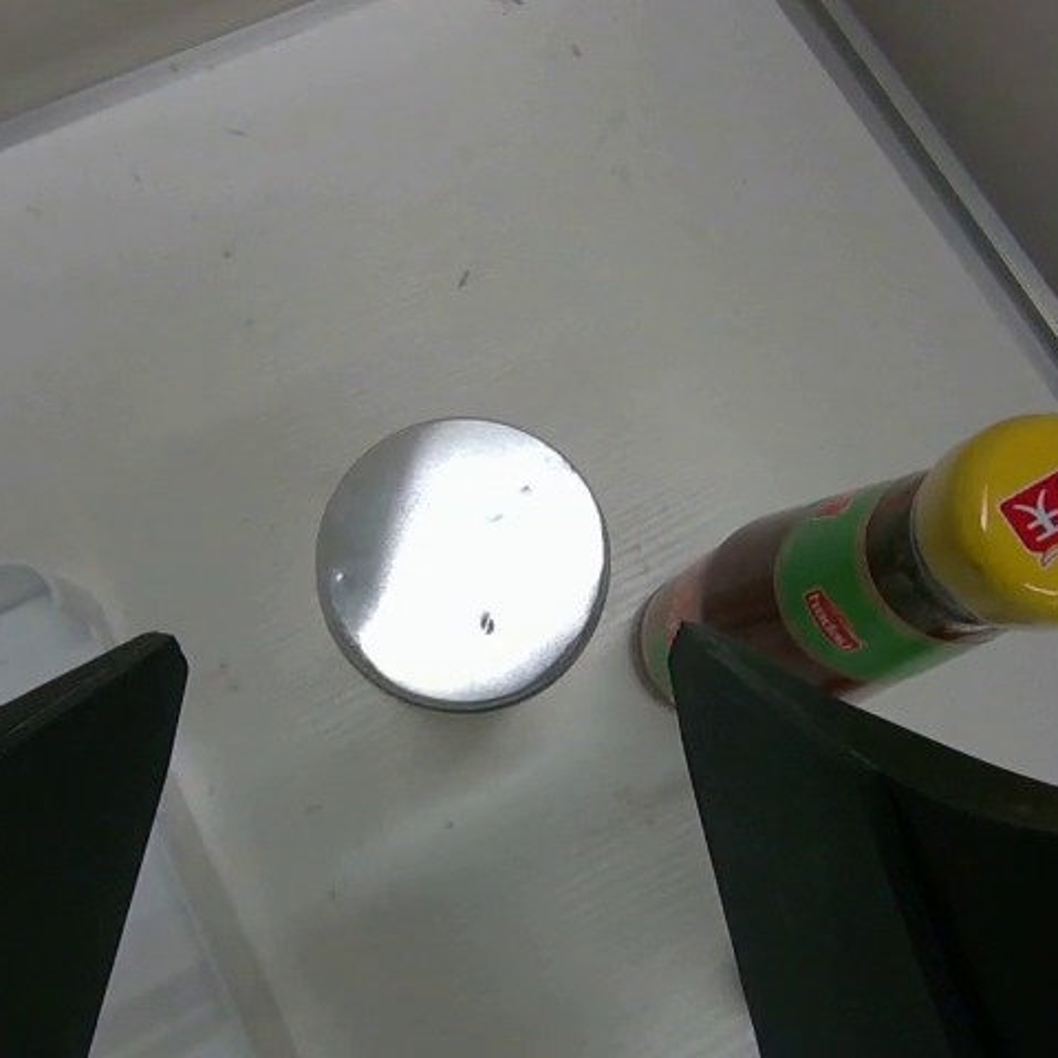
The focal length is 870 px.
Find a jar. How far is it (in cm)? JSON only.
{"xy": [858, 589], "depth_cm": 16.2}
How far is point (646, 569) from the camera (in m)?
0.320
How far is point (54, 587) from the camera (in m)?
0.308
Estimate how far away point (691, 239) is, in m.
0.354
